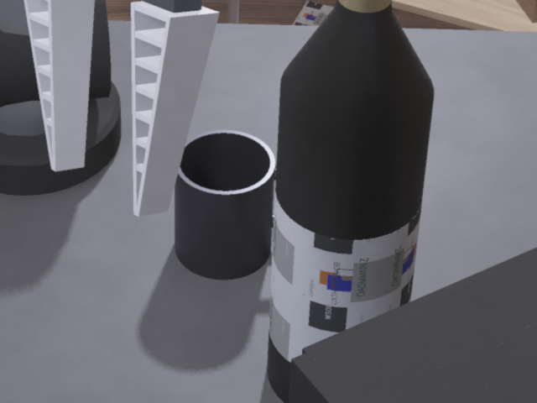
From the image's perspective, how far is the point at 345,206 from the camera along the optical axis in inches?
41.74

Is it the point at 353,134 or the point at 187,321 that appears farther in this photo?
the point at 187,321

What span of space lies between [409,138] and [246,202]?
0.707 ft

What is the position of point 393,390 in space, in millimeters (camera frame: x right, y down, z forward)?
(56, 85, 831)

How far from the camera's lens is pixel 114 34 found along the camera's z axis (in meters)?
1.484

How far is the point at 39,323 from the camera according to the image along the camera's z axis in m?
1.236

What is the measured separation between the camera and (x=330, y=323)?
1123 millimetres

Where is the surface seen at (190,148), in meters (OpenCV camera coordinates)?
(-0.053, -0.036, 1.265)

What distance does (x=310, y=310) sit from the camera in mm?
1121

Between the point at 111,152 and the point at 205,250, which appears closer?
the point at 205,250

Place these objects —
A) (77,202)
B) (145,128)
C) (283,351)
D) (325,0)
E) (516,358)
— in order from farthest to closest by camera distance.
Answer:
1. (325,0)
2. (77,202)
3. (283,351)
4. (516,358)
5. (145,128)

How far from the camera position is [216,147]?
1.279 metres

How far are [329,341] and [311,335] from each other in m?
0.281

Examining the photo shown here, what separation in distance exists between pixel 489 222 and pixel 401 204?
0.268 m

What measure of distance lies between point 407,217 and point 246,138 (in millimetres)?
215

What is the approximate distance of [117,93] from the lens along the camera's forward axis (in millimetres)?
1373

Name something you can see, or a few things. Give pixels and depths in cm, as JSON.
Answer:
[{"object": "mug", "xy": [224, 218], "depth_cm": 123.7}]

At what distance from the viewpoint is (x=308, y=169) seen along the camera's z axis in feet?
3.457
